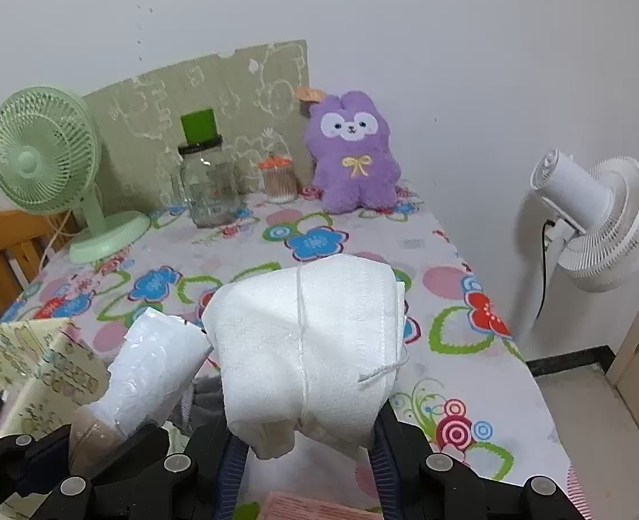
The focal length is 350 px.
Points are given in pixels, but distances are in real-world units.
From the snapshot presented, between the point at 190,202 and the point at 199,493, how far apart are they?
1.723 ft

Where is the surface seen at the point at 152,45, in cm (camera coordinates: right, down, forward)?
(-30.0, -41.2, 51.9)

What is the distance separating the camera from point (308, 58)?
22.12 inches

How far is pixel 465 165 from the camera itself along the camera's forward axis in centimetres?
66.8

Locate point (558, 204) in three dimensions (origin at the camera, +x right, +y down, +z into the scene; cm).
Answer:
(43.6, -11.7, 53.8)

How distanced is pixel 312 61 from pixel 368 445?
24.68 inches

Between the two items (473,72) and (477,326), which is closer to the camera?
(477,326)

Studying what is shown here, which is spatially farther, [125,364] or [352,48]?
[352,48]

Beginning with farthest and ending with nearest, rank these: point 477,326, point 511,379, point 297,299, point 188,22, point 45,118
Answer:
point 188,22 > point 45,118 > point 477,326 > point 511,379 > point 297,299

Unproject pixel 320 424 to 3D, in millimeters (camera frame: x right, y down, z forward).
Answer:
(1, 44, 89)

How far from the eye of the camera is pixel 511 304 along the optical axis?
858 millimetres

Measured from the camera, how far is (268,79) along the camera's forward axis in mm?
578

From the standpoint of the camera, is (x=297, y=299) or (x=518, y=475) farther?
(x=518, y=475)

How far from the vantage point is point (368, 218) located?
1.731 ft

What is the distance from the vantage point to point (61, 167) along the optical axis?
1.340 feet

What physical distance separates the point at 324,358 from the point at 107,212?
76.2 centimetres

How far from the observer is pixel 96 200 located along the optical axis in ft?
1.81

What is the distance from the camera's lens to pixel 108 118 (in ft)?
1.90

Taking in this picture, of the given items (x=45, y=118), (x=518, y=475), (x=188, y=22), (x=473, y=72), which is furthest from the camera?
(x=473, y=72)

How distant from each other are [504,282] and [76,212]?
1.05 meters

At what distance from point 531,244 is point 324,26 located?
2.194 feet

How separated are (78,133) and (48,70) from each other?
32.2 cm

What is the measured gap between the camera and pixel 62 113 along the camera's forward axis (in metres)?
0.38
